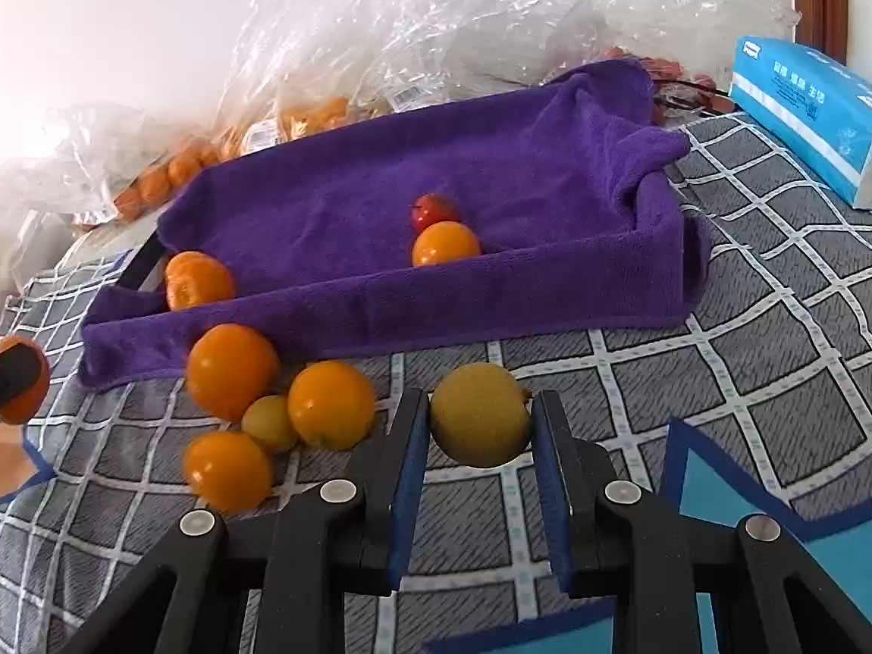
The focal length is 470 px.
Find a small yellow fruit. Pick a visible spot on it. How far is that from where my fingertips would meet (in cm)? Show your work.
Where the fingertips would meet: pixel (484, 414), depth ≈ 12.9 cm
Small yellow fruit: pixel (479, 424), depth ≈ 11.0 cm
Ahead = object depth − fingertip depth = 11.0 − 12.9 = -1.9 cm
Right of the fingertips ≈ -0.1 cm
Down from the fingertips ≈ -0.3 cm
Total distance = √(ahead² + right² + down²) = √((-1.9)² + (-0.1)² + (-0.3)²) = 1.9 cm
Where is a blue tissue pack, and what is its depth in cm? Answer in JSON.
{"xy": [835, 120], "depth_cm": 20.2}
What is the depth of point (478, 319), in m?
0.190
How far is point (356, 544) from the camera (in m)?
0.068
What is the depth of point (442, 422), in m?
0.112
